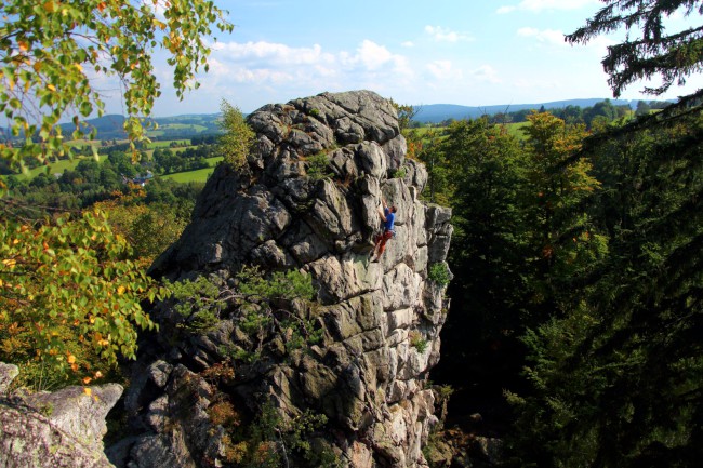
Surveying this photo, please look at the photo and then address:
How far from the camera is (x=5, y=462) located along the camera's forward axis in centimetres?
569

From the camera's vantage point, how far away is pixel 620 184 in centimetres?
1041

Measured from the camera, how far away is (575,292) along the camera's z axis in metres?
11.4

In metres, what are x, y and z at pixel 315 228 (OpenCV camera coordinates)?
(-1.20, -0.18, 14.58)

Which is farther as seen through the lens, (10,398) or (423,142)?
(423,142)

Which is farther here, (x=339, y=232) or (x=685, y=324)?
(x=339, y=232)

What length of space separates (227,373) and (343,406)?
11.4 ft

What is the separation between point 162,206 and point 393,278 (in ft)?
71.7

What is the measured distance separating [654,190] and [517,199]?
16.5 m

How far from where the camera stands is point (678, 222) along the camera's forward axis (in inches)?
367

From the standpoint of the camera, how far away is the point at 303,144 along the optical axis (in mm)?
15844

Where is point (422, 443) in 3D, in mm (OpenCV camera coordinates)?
(3185, 9433, 19734)

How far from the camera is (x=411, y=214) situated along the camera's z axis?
1830 cm

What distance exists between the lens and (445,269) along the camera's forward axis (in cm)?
2100

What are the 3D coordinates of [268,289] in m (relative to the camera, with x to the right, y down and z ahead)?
(-2.39, 1.59, 12.66)

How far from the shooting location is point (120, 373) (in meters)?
14.0

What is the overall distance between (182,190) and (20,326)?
57.3m

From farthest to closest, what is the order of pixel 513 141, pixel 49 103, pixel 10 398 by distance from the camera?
pixel 513 141 > pixel 10 398 > pixel 49 103

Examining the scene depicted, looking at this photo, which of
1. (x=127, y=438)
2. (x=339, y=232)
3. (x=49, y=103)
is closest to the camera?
(x=49, y=103)

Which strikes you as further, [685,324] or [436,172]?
[436,172]

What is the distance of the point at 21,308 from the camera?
5199 mm

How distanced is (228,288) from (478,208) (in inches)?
698

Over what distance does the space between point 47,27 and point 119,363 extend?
533 inches
